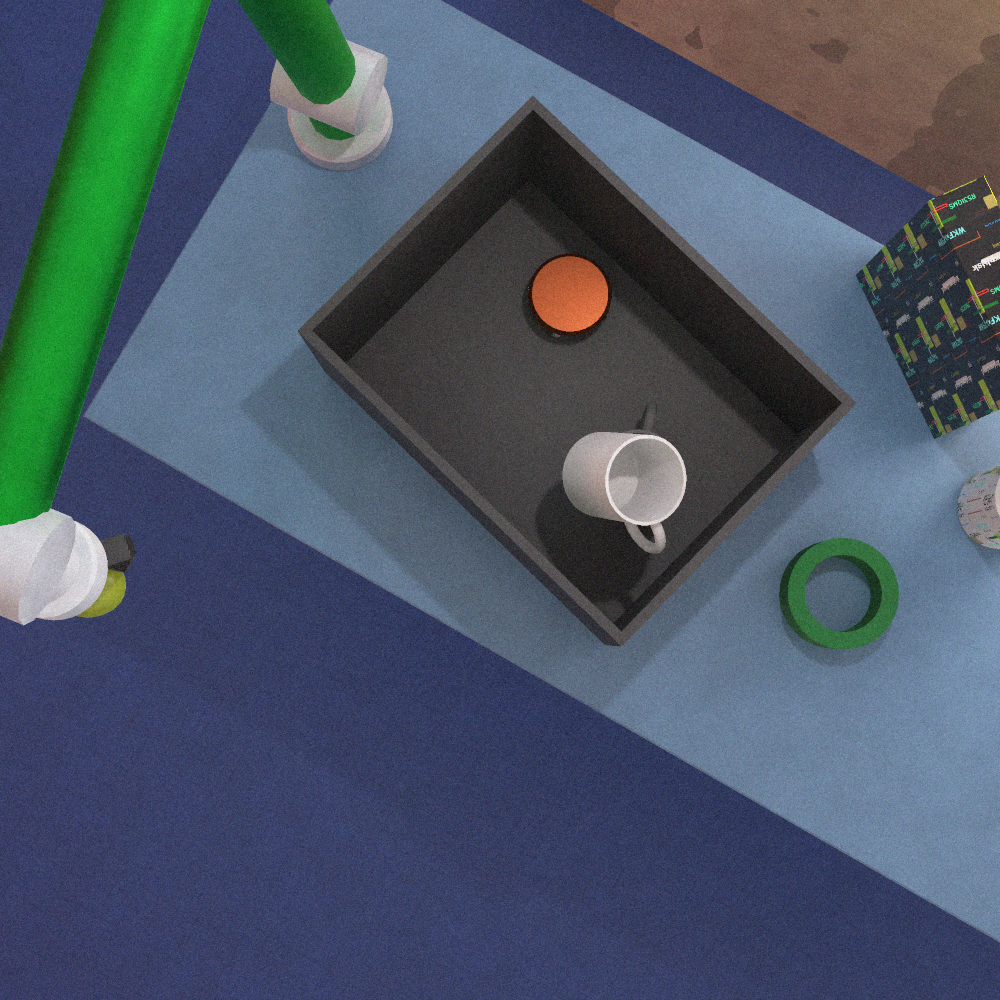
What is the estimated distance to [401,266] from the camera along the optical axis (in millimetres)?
1469

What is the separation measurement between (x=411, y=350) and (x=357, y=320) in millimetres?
119

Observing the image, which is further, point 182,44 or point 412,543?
point 412,543

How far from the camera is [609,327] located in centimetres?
160.7

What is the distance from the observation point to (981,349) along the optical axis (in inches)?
53.91

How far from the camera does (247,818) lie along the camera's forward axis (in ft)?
7.29

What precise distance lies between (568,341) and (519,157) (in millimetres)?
201

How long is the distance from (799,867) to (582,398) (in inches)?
36.99

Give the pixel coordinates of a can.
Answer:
[569, 297]

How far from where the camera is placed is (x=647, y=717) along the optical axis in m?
1.58

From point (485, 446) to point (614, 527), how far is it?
15.5cm

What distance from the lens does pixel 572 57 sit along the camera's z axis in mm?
2317

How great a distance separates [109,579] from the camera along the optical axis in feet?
4.49

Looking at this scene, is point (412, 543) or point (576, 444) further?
point (412, 543)

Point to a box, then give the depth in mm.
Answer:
[944,305], 1409 mm

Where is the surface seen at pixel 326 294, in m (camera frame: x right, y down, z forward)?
(-0.179, -0.212, 1.614)

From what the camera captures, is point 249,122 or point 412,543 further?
point 249,122

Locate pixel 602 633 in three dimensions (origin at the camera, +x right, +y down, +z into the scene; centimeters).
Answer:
(9.4, 12.3, 143.8)

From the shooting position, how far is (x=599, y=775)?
222.6cm
